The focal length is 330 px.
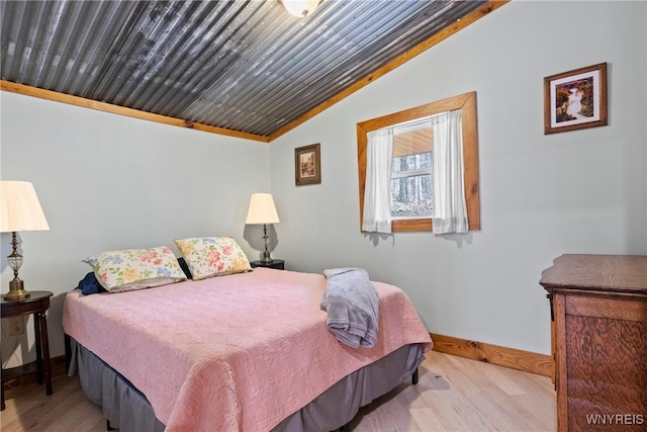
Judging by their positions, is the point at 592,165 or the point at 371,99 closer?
the point at 592,165

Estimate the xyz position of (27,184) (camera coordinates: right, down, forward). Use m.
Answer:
(-1.93, -0.20, 2.14)

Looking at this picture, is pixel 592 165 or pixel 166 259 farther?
pixel 166 259

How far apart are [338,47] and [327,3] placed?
46cm

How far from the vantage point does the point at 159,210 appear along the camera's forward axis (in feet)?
10.3

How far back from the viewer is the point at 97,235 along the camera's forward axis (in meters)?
2.77

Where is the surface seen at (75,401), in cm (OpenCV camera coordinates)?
(-161, 120, 213)

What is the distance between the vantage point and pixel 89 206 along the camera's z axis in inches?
107

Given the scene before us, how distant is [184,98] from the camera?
297 cm

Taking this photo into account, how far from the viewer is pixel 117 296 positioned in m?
2.21

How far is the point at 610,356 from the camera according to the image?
96cm

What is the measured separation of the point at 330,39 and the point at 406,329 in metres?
2.13

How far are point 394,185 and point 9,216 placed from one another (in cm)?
281

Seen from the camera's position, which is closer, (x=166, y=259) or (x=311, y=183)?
(x=166, y=259)

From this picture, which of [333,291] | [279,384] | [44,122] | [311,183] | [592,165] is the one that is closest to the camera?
[279,384]

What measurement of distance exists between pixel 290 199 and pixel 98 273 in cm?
204

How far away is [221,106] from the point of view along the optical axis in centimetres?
324

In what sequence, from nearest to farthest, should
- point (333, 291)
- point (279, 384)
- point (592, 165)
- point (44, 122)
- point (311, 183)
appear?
point (279, 384) < point (333, 291) < point (592, 165) < point (44, 122) < point (311, 183)

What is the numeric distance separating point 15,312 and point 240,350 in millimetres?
1812

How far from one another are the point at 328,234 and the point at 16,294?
2.50 meters

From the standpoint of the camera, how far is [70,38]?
203 centimetres

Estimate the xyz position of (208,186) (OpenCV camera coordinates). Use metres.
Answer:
(-1.24, -0.32, 3.55)

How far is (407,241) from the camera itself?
9.64 feet
